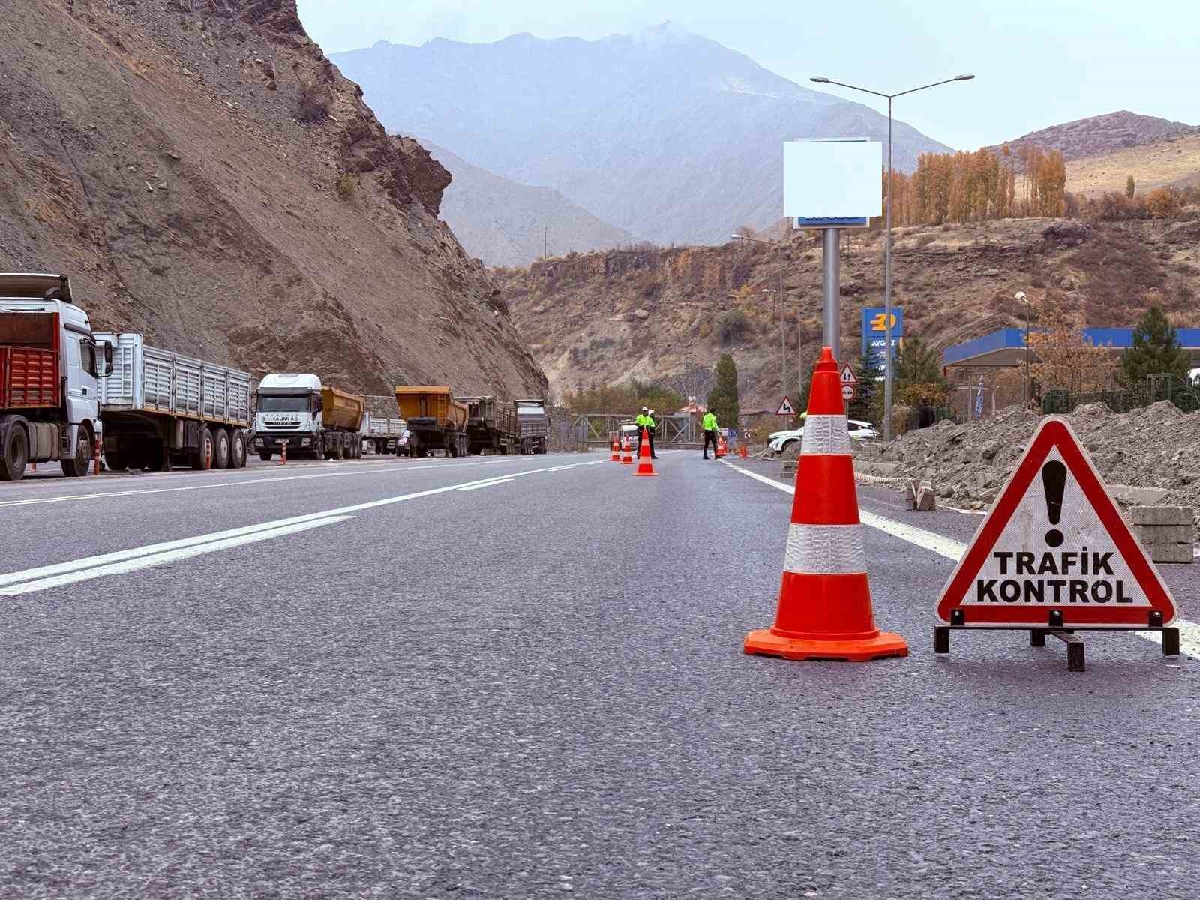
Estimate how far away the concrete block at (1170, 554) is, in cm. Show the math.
Edge pixels: (1145, 550), (1194, 550)
Actual size ≈ 31.8 cm
Size in the image = 1194 − 1145 = 49 px
Focal length ≈ 1300 px
Distance from the camera = focal length × actual size / size in the image = 1300 × 31.8 / 49 = 843.7 cm
